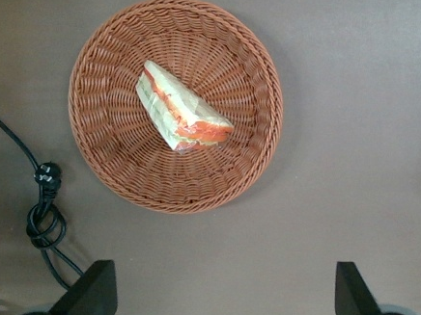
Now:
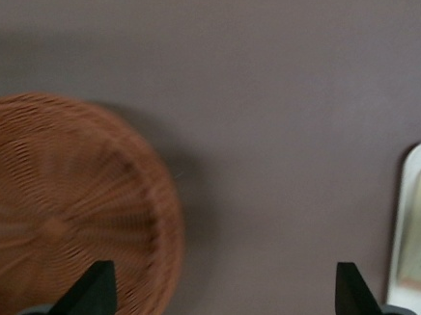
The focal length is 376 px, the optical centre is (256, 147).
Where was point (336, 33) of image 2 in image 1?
out of view
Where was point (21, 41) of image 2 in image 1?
out of view
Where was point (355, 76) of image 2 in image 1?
out of view
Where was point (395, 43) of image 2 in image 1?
out of view
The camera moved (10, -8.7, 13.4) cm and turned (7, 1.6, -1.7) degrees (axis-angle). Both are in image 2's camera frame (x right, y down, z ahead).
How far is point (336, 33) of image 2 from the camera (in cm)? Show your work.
In image 1: out of view, so can't triangulate
Estimated depth ≈ 41.5 cm
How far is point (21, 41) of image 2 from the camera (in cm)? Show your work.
In image 1: out of view, so can't triangulate
Estimated depth ≈ 41.7 cm
